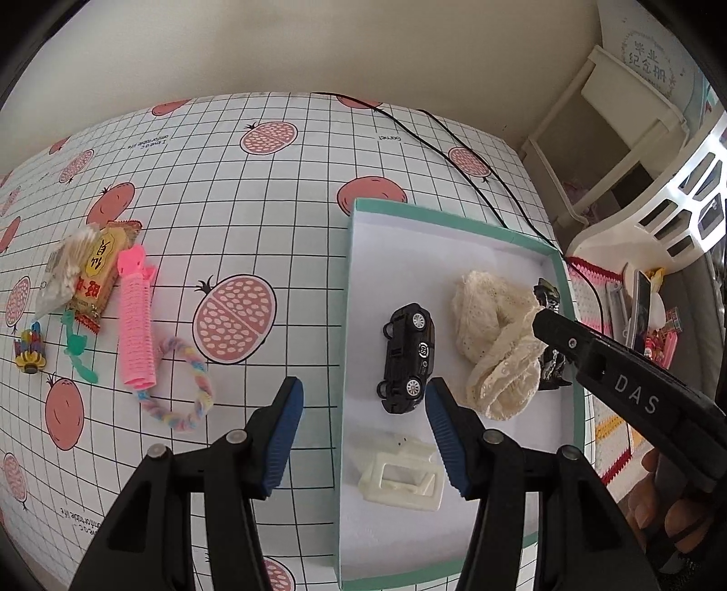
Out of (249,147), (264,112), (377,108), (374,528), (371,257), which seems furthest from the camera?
(377,108)

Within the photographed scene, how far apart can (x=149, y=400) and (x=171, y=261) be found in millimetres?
113

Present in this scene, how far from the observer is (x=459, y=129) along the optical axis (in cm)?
34.0

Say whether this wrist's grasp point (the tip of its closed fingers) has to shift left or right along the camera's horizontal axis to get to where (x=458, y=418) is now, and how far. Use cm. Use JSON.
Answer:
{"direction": "right", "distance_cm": 3.2}

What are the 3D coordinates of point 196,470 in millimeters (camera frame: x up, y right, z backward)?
(-47, -50, -63)

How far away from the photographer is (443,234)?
9.63 inches

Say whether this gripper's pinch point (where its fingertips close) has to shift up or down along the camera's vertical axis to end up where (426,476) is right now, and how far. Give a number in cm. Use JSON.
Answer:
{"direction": "down", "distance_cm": 6.9}

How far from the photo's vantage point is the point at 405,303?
0.22m

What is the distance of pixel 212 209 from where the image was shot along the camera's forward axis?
8.37 inches

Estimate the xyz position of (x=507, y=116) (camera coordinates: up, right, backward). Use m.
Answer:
(0.374, 0.276, -0.380)

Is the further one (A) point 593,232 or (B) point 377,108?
(B) point 377,108

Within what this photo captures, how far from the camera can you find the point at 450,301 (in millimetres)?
226

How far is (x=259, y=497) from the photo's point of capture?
0.200 ft

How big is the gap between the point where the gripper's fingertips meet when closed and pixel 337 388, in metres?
0.06

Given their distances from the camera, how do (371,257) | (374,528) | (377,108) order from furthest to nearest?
(377,108) > (371,257) > (374,528)

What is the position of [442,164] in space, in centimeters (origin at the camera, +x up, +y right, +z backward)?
(18.1, 9.7, -29.6)

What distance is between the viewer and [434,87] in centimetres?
34.8

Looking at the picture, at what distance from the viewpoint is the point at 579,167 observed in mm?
423

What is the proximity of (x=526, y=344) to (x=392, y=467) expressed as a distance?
0.404ft

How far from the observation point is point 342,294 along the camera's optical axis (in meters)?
0.21

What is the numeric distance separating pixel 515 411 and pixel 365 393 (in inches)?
4.64

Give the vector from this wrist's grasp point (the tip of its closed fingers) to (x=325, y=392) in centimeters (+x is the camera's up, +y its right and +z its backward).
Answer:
(-2.0, -2.5, -5.5)

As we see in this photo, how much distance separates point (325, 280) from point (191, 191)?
16.5cm

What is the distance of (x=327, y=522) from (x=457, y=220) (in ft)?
0.86

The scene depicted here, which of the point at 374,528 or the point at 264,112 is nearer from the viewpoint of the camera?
the point at 374,528

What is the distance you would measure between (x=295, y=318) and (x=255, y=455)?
13.5 cm

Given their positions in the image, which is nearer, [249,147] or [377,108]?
[249,147]
